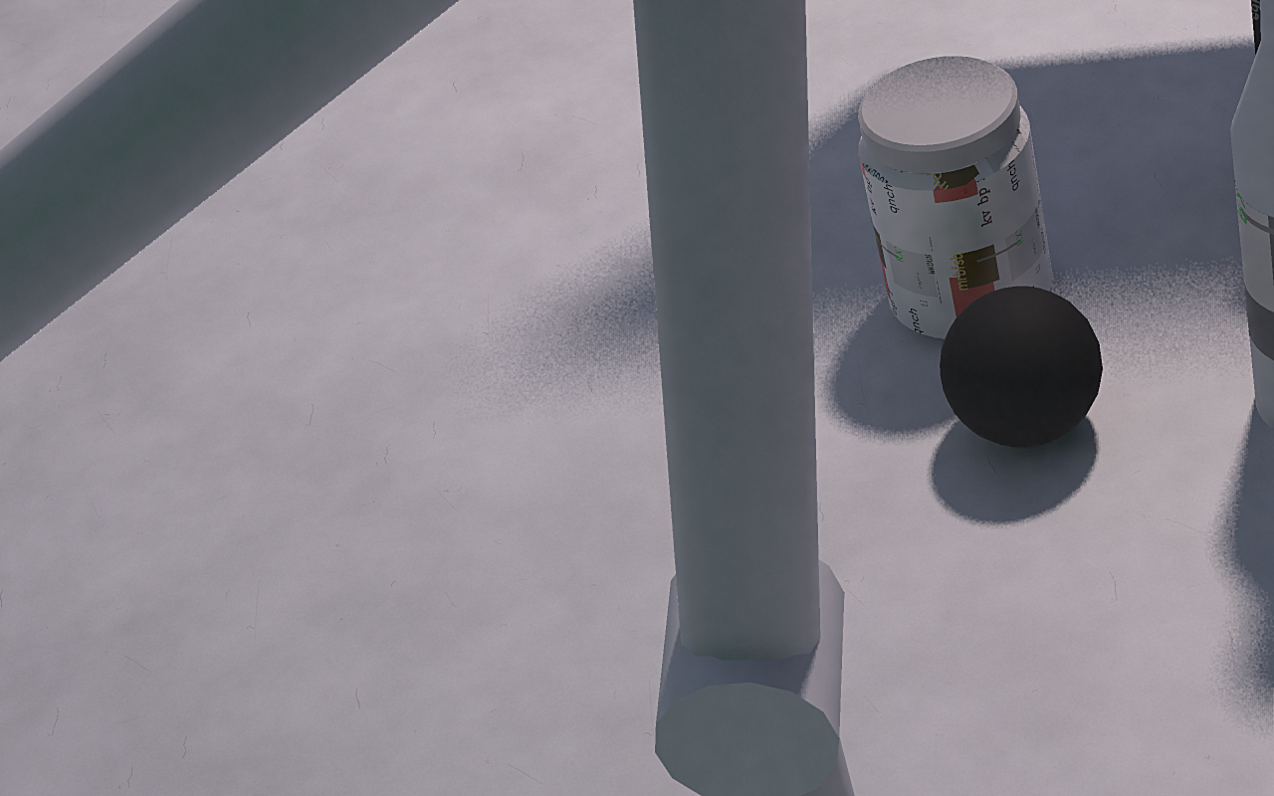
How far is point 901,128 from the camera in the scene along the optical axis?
110.3 centimetres

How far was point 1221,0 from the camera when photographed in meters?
1.312

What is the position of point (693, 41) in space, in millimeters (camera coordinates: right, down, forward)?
(14, -87, 638)

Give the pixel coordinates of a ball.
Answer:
(1020, 366)

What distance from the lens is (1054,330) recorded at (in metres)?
1.059

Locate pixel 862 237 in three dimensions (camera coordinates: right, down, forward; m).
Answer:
(0.106, -0.075, 1.232)

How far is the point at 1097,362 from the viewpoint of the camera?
1071 mm

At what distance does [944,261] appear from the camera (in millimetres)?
1124

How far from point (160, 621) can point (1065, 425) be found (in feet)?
1.300

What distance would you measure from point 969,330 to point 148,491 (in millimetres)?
392

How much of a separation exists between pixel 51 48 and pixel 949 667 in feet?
2.503

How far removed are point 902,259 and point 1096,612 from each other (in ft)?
0.638

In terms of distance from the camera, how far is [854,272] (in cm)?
121.4

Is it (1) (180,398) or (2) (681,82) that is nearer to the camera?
(2) (681,82)

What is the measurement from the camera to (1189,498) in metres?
1.056

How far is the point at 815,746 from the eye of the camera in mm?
791

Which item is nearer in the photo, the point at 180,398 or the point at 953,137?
the point at 953,137

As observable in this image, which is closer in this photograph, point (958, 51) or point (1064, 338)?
point (1064, 338)
